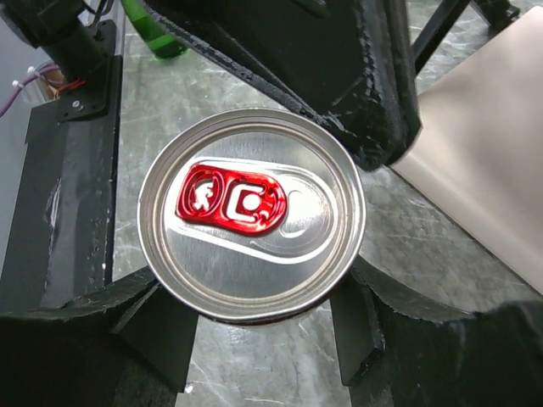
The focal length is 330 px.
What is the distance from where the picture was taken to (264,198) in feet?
0.280

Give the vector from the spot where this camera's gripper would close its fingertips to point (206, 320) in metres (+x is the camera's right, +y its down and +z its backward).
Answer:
(-0.058, 0.087, -0.147)

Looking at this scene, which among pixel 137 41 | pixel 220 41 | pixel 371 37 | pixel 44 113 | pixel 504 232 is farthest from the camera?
pixel 137 41

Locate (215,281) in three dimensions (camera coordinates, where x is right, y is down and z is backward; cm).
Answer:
(-1.5, 1.9, -8.0)

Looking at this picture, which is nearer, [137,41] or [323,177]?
[323,177]

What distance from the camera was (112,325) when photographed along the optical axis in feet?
0.215

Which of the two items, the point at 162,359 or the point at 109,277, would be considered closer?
the point at 162,359

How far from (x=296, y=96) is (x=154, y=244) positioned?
0.170 ft

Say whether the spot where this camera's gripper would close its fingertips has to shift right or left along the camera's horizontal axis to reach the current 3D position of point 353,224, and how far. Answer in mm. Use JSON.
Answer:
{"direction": "right", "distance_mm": 24}

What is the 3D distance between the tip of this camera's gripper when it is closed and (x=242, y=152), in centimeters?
6.6

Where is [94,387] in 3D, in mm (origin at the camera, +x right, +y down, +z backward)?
(-36, 36, -64)

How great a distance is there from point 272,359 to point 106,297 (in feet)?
0.733

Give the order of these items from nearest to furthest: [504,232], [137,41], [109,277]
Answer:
[504,232]
[109,277]
[137,41]

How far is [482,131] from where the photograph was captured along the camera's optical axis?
306mm

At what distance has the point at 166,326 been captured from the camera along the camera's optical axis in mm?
95

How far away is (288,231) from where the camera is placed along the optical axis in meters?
0.083

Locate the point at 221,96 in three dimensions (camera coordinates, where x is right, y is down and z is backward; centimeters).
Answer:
(-7.2, -13.3, -42.0)

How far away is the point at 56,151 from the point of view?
41.9 cm

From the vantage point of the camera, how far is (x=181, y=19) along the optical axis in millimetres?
90

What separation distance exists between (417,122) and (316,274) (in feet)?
0.143

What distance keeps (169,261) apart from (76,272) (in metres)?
0.315

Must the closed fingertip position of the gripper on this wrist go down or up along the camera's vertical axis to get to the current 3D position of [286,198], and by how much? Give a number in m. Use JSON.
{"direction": "up", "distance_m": 0.019}

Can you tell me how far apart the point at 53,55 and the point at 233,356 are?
43.9cm

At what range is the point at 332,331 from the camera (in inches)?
10.80

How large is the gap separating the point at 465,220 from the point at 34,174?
1.576 feet

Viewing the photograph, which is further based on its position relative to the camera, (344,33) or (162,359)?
(162,359)

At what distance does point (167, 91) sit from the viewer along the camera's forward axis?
1.448 ft
